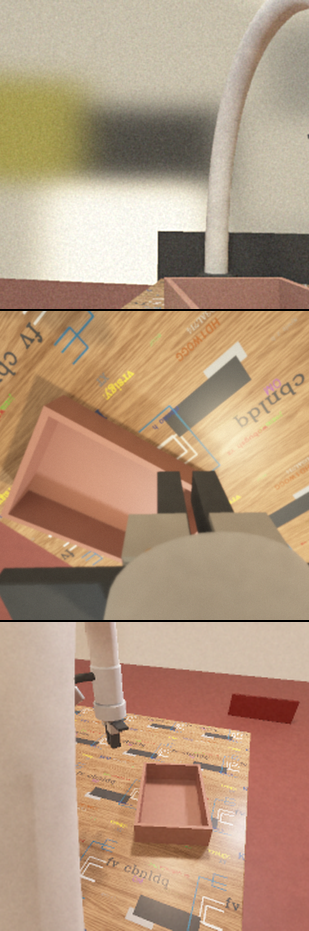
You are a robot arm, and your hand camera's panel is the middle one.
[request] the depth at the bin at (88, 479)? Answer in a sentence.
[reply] Relative to the camera, the bin at (88, 479) sits at a depth of 338mm.
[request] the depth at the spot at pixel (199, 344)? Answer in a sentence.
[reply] Relative to the camera, the spot at pixel (199, 344) sits at a depth of 258mm.
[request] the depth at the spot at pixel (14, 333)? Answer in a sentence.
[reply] Relative to the camera, the spot at pixel (14, 333) sits at a depth of 254mm.
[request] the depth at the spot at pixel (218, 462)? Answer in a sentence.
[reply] Relative to the camera, the spot at pixel (218, 462) sits at a depth of 329mm.
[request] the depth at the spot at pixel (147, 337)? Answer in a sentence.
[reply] Relative to the camera, the spot at pixel (147, 337) sits at a depth of 255mm.
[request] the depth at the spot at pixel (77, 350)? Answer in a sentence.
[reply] Relative to the camera, the spot at pixel (77, 350) sits at a depth of 262mm.
